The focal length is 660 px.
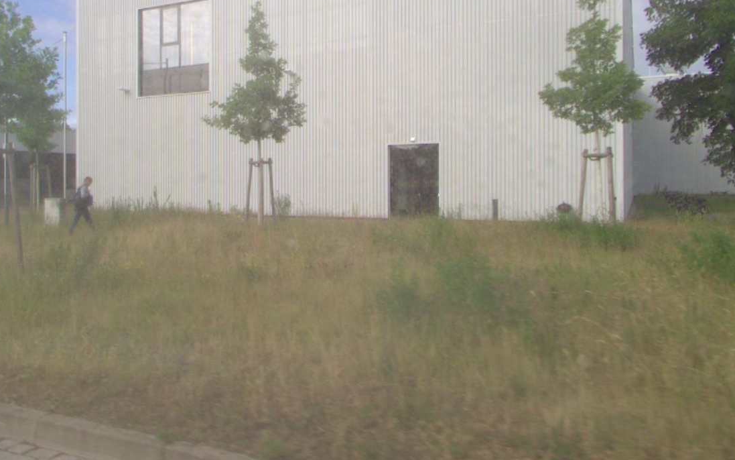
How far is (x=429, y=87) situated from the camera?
84.3 feet

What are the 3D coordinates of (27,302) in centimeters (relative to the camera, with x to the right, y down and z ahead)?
(-394, 83, 722)

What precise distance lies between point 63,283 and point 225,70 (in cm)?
2242

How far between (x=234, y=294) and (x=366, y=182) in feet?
62.0

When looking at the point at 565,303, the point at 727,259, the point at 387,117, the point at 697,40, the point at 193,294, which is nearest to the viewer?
the point at 565,303

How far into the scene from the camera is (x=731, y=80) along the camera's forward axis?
2185 inches

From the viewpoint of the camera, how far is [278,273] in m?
9.78

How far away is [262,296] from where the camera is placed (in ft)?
26.0

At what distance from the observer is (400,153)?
94.0 ft

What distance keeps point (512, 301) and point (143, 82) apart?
28.5 metres

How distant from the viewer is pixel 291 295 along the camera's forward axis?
843 centimetres

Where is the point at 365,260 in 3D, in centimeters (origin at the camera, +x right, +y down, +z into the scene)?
(-6, 45, 1046)

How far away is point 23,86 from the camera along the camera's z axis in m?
9.34

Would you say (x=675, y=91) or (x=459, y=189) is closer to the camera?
(x=459, y=189)

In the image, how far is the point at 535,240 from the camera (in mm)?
13134

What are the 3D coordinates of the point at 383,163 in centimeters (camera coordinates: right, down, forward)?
(58, -254, 2651)

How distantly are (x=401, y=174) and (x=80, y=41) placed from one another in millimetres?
18130

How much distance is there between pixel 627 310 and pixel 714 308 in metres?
0.90

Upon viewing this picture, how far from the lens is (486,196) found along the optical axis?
25.2m

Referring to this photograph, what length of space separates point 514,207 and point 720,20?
37.5 meters

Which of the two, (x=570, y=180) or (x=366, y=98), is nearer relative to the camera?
(x=570, y=180)

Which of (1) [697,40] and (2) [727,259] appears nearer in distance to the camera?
(2) [727,259]

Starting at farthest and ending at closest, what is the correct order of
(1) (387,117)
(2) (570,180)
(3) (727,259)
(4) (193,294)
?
(1) (387,117), (2) (570,180), (3) (727,259), (4) (193,294)
